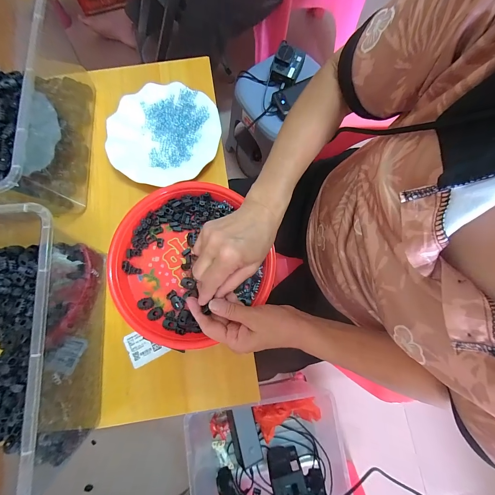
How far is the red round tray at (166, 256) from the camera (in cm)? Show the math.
Edges: (188, 181), (188, 350)
Actual size ≈ 25.8 cm
Apparent size = 350 - 181 = 169 px
Focal length ≈ 240 px
Depth = focal length × actual size / apparent size = 240 × 25.8 / 169 = 36.6 cm
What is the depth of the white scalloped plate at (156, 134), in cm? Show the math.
Edges: (106, 134), (221, 134)
Actual size ≈ 19.2 cm
Apparent size = 221 - 106 = 115 px
Depth = focal length × actual size / apparent size = 240 × 19.2 / 115 = 40.1 cm
